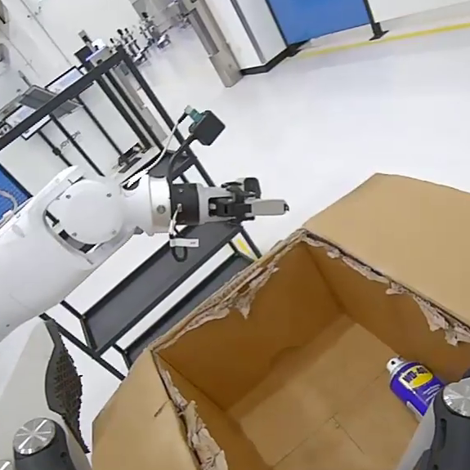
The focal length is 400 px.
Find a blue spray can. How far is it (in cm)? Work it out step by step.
Pixel: (414, 382)
Edges: (398, 397), (425, 367)
Size in the image = √((425 - 398)² + (397 - 367)²) = 40 px
Actual size ≈ 4.2 cm
Distance = focal length × actual size / size in the image = 400 × 4.2 / 40 = 42.0 cm
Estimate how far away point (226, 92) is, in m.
4.71
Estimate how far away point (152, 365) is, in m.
0.43
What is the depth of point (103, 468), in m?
0.38
